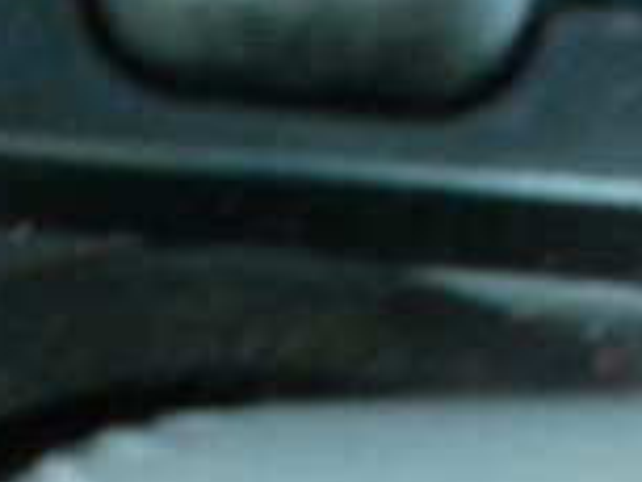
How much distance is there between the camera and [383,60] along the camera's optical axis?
61 mm

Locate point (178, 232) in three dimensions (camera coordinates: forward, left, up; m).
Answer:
(0.068, 0.008, 0.000)

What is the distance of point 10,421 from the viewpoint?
59 millimetres

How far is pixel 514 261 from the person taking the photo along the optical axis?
68 mm

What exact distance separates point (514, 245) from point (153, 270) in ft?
0.062

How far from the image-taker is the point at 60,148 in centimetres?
6.2

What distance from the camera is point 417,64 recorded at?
61mm

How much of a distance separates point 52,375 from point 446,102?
0.023 metres

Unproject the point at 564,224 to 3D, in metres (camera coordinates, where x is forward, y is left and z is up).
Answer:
(0.064, -0.012, 0.001)

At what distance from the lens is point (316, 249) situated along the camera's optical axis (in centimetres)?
6.8

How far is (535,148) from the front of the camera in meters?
0.062

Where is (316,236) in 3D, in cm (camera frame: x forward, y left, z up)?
(6.7, 0.0, 0.0)

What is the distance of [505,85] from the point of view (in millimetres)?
62

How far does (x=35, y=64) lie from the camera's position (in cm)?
6.3

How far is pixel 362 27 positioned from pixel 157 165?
1.2 cm
